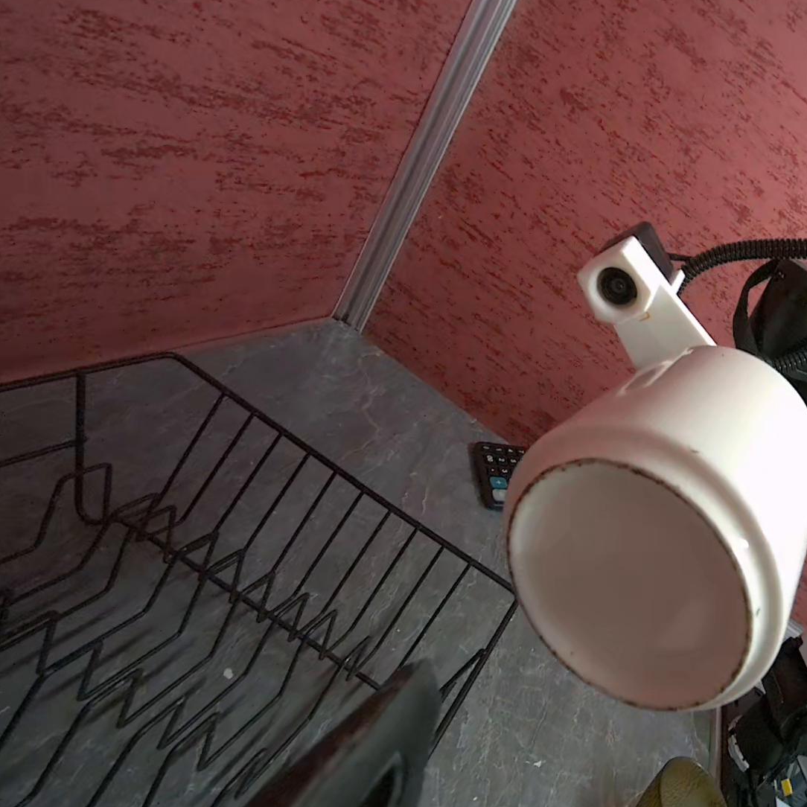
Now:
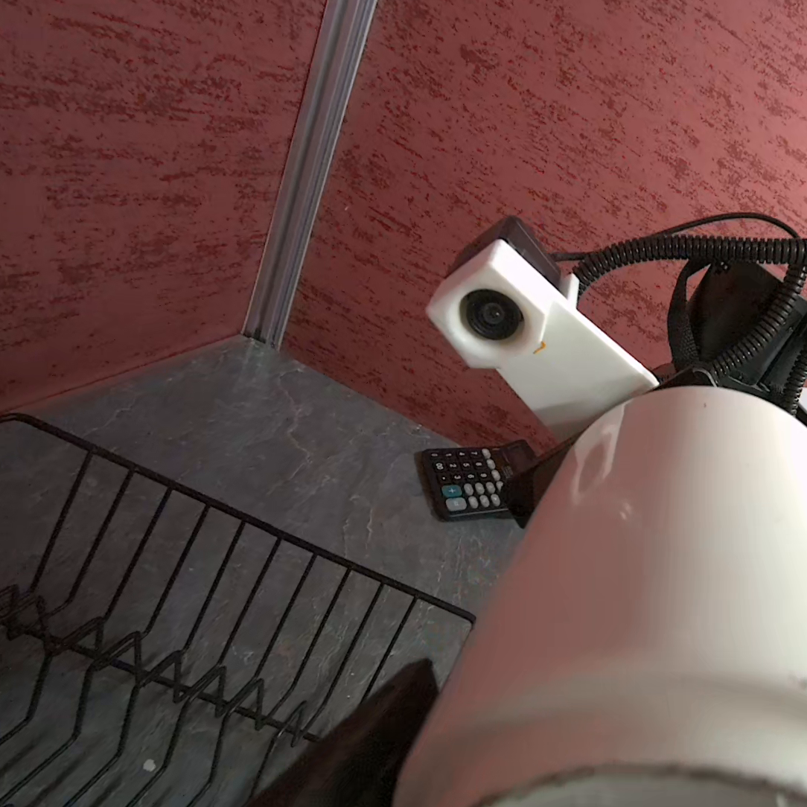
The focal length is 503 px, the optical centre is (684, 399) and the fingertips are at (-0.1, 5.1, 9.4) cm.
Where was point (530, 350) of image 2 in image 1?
[638, 317]
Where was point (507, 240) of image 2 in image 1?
[637, 237]
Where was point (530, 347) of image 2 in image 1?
[638, 314]
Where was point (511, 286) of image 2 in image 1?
[633, 269]
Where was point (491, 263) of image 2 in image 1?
[623, 251]
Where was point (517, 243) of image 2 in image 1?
[644, 240]
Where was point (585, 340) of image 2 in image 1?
[677, 317]
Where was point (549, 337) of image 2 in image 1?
[652, 310]
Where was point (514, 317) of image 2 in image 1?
[631, 291]
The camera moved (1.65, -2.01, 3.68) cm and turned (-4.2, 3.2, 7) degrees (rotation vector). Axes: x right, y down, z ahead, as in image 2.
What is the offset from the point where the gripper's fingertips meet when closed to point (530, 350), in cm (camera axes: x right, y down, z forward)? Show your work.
In image 1: (638, 317)
Lens distortion: small
With the camera's turn undone = (638, 317) rotated by (4.2, -3.2, -7) degrees = (597, 286)
Shift in x = 597 - 530 = 67 px
Pixels from centre = 597 - 684 = -87 px
Depth = (focal length * move right - pixels from centre * move ahead) / shift = (503 * 1.65 - (-87) * 3.68) / 67 = (829.95 - (-320.16)) / 67 = 1150.11 / 67 = 17.2 cm
Right of the camera = (x - centre x) * depth / focal length = (530 - 684) * 17.2 / 503 = -5.3 cm
Down from the camera = (y - centre y) * depth / focal length = (350 - 399) * 17.2 / 503 = -1.7 cm
Offset = (right, down, depth) - fingertips = (-5.3, -1.7, 17.2) - (-0.1, 5.1, 9.4) = (-5.2, -6.8, 7.8) cm
Would the fingertips close on that exact spot? no
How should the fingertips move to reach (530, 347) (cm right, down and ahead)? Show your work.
In image 1: (638, 314)
Lens distortion: small
With the camera's turn undone = (638, 314) rotated by (4.2, -3.2, -7) degrees = (596, 283)
Shift in x = 596 - 530 = 66 px
Pixels from centre = 596 - 684 = -88 px
Depth = (focal length * move right - pixels from centre * move ahead) / shift = (503 * 1.65 - (-88) * 3.68) / 66 = (829.95 - (-323.84)) / 66 = 1153.79 / 66 = 17.5 cm
Right of the camera = (x - centre x) * depth / focal length = (530 - 684) * 17.5 / 503 = -5.4 cm
Down from the camera = (y - centre y) * depth / focal length = (347 - 399) * 17.5 / 503 = -1.8 cm
Offset = (right, down, depth) - fingertips = (-5.4, -1.8, 17.5) - (-0.1, 5.1, 9.4) = (-5.3, -6.9, 8.1) cm
Would the fingertips close on that exact spot? no
